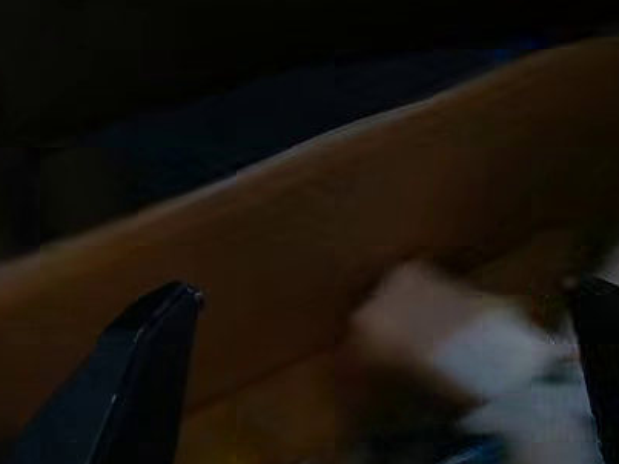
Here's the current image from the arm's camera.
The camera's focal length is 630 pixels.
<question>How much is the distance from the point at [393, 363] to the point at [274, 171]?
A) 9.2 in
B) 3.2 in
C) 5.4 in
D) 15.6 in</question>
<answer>C)</answer>
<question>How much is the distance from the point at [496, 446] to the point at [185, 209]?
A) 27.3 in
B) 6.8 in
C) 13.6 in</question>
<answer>B)</answer>
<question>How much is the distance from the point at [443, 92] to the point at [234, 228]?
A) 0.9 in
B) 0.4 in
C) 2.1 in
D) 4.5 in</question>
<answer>D)</answer>
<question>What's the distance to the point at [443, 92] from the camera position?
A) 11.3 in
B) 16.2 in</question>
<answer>A)</answer>
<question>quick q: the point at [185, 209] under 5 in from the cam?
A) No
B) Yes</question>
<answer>A)</answer>
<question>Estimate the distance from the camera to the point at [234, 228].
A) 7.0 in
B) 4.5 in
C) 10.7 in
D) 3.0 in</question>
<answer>C)</answer>
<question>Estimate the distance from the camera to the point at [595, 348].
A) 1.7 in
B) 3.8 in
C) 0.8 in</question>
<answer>B)</answer>
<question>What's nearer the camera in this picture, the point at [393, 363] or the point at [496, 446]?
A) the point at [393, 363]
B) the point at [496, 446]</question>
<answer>B)</answer>
